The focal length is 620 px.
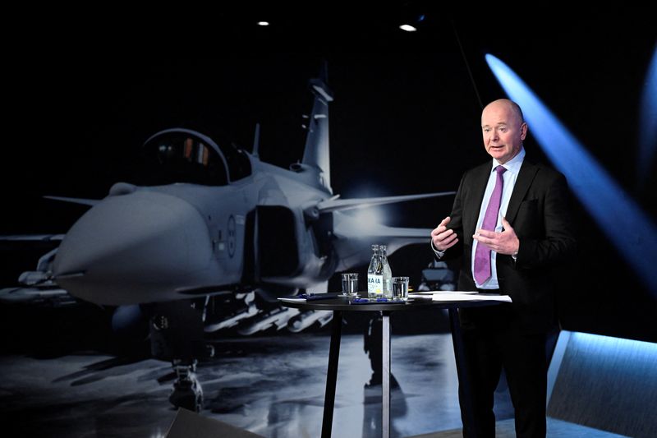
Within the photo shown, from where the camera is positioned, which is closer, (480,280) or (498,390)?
(480,280)

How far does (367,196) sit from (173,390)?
6.19ft

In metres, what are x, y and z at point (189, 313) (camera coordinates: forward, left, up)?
(3.93, 0.89, -0.60)

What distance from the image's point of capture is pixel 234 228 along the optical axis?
409cm

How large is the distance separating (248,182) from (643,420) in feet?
9.70

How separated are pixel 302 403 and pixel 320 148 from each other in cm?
177

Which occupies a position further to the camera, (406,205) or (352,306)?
(406,205)

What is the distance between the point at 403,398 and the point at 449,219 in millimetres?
2264

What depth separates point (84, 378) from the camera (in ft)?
12.0

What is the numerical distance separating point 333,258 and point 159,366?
1.41 m

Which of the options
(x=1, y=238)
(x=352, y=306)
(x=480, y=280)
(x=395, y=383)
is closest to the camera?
(x=352, y=306)

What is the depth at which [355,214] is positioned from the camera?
452cm

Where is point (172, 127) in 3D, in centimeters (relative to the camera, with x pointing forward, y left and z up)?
(394, 100, 58)

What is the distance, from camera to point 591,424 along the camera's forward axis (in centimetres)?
418

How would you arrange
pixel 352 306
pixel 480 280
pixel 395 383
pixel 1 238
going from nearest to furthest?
pixel 352 306 → pixel 480 280 → pixel 1 238 → pixel 395 383

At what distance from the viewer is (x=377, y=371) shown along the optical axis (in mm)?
4320

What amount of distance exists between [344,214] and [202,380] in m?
1.52

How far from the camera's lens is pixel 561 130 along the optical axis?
4469mm

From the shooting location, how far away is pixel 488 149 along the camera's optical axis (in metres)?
2.39

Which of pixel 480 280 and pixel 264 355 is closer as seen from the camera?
pixel 480 280

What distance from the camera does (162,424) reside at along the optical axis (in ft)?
12.1

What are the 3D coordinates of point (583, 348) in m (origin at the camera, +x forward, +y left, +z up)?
(4.46, -1.84, -0.93)

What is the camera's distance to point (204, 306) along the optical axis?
3.99 m
